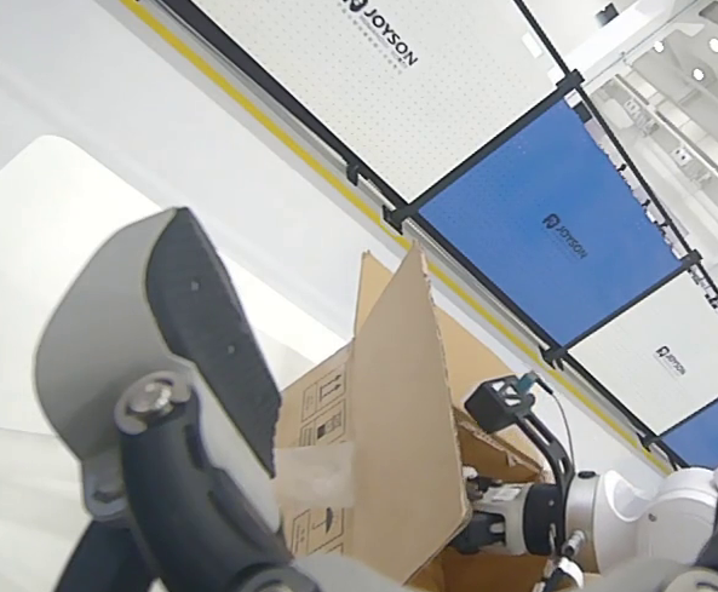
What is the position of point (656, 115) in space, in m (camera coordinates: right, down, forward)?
(3.920, -2.386, 6.930)

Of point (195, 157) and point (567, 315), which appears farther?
point (567, 315)

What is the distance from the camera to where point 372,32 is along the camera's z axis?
7.769 feet

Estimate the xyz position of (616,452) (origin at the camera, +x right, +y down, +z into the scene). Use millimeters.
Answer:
(1637, 1025, 3583)

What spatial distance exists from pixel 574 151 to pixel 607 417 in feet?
6.580

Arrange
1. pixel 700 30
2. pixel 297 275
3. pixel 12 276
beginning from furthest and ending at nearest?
1. pixel 700 30
2. pixel 297 275
3. pixel 12 276

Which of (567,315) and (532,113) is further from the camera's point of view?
(567,315)

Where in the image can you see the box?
[401,412]

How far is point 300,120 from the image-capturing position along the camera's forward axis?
262.3 centimetres

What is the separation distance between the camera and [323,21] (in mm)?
2346

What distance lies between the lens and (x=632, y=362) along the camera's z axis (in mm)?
3660

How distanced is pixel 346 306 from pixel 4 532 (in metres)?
1.805

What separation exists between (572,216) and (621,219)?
0.302m

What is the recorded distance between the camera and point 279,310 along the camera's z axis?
751mm

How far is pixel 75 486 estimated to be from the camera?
1.519 feet

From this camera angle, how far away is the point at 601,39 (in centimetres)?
697.4

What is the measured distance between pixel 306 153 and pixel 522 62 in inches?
41.44

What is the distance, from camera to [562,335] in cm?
349.6
